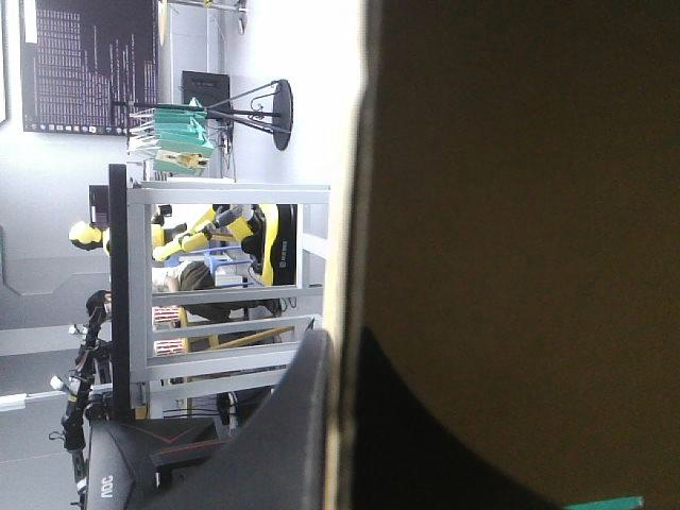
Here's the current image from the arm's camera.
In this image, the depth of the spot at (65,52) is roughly 444.2 centimeters.
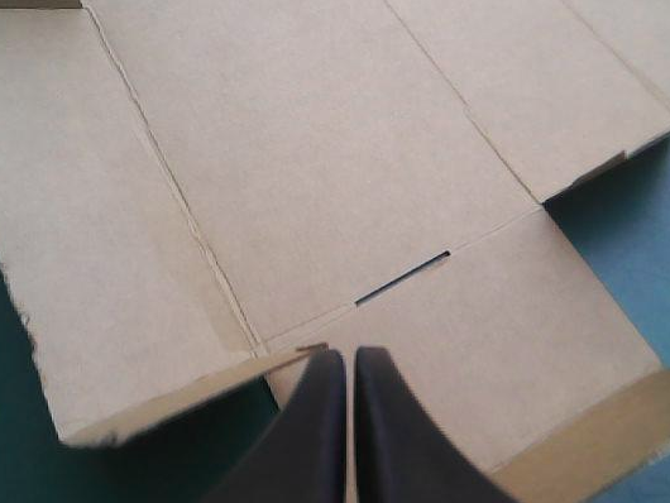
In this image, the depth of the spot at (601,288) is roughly 32.2 centimeters.
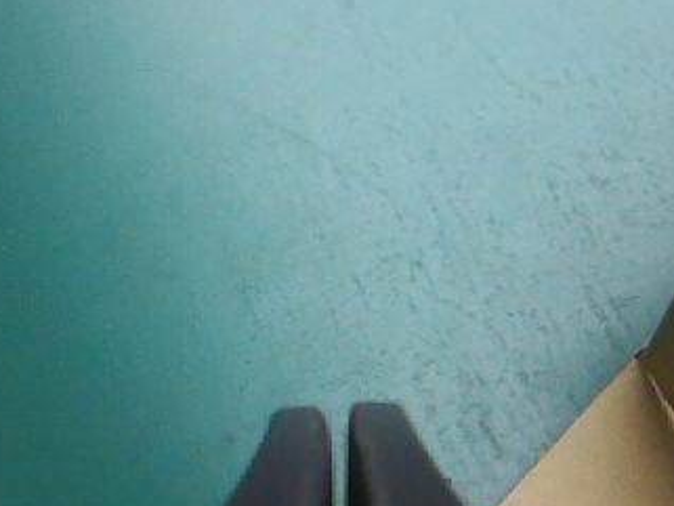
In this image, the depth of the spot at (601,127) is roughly 46.3 centimeters.
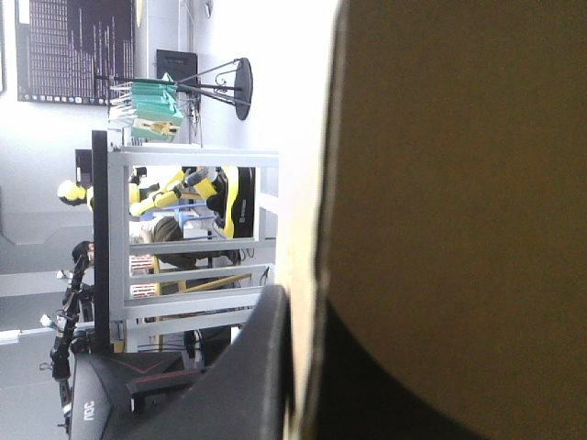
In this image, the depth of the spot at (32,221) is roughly 441.5 centimeters.
